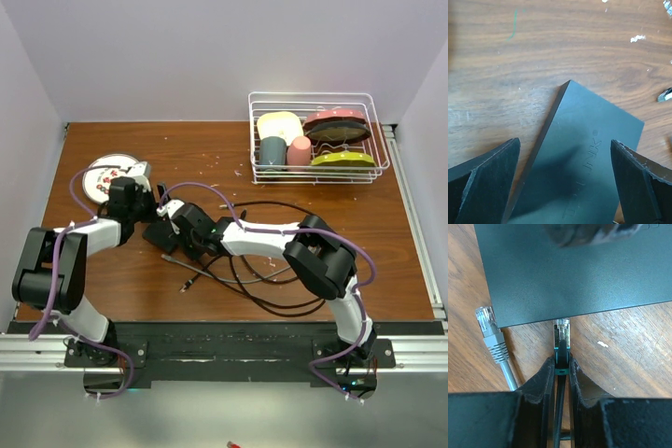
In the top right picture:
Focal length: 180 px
Q: Determine whether the gripper is lined up with the switch at (581, 158) to a tolerance of 0.7 in.
A: No.
